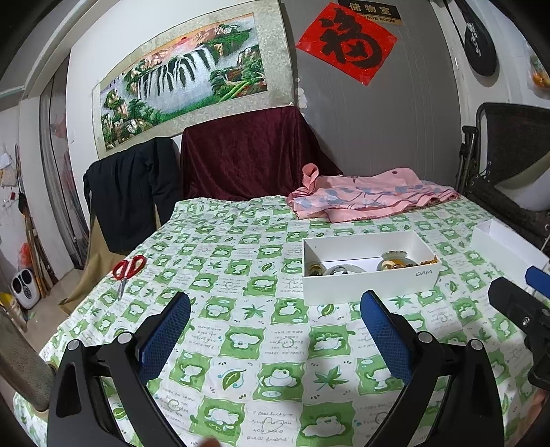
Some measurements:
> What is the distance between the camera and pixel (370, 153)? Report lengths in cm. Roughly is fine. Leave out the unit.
75
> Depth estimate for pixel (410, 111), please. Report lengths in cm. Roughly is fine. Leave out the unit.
64
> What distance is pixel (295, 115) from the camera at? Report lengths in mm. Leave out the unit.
560
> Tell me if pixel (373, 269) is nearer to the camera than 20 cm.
no
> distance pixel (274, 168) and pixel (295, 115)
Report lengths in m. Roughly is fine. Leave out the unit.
0.18
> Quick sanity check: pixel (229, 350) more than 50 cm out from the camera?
no
